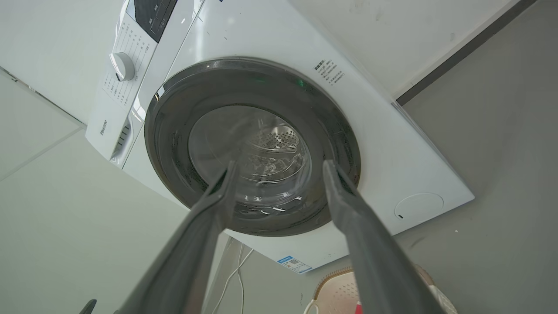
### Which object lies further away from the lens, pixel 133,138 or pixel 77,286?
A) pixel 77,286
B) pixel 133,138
A)

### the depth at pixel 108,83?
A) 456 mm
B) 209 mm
A)

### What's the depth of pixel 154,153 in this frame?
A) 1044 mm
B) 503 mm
B)

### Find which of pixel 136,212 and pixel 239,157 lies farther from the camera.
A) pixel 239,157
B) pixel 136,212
B)

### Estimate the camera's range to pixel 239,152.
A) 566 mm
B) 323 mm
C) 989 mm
A)

